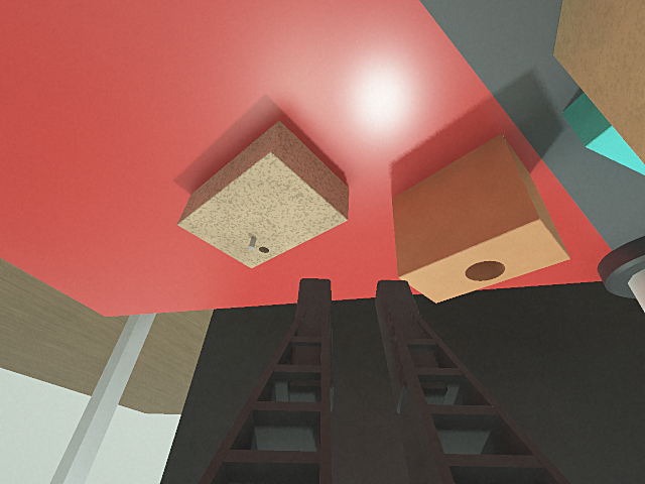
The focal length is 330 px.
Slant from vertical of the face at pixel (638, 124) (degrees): 0
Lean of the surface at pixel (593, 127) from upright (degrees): 0
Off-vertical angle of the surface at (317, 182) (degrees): 0
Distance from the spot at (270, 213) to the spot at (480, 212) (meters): 0.145
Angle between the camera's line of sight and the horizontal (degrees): 38
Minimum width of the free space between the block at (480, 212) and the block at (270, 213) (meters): 0.038
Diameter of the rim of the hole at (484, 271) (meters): 0.024
